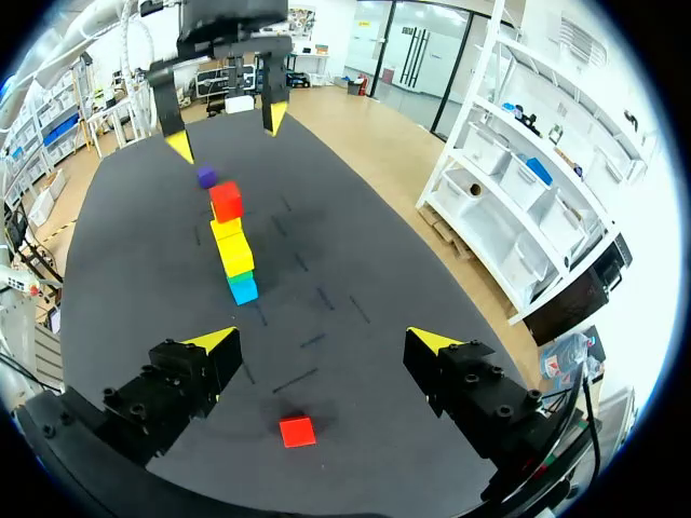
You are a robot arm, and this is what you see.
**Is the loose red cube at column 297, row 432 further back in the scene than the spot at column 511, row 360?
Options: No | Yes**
No

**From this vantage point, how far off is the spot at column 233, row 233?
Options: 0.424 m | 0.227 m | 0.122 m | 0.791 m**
0.227 m

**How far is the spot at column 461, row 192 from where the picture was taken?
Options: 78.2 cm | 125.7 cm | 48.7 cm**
125.7 cm

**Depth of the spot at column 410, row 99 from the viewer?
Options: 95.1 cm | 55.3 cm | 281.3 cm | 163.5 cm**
281.3 cm

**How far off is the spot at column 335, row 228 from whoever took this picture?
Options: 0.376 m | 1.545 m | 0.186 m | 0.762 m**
0.376 m

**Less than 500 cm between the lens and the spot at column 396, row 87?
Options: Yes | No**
Yes

